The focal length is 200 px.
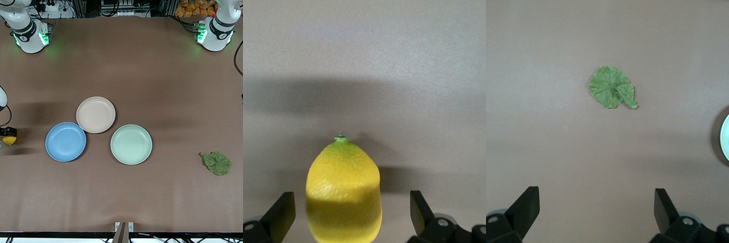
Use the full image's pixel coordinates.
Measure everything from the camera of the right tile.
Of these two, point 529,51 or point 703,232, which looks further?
point 529,51

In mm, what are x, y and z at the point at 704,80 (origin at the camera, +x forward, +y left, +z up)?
(545, -272, 114)

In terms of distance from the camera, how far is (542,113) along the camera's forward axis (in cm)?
56.0

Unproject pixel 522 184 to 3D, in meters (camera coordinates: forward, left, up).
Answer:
(0.575, 0.251, -0.185)

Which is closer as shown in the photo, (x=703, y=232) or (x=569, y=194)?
(x=703, y=232)

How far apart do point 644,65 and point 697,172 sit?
1.130ft

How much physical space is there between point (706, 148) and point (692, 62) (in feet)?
0.814

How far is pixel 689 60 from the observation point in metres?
0.543

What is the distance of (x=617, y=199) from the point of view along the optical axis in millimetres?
571

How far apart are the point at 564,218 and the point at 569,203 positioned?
48mm

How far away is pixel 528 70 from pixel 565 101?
134 millimetres

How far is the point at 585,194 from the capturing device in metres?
0.572

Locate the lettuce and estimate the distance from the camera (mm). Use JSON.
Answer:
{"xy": [612, 94], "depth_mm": 544}

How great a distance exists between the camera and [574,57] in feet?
1.802

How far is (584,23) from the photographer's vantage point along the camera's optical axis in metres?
0.543

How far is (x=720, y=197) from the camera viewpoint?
0.564 meters

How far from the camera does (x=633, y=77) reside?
0.549 m
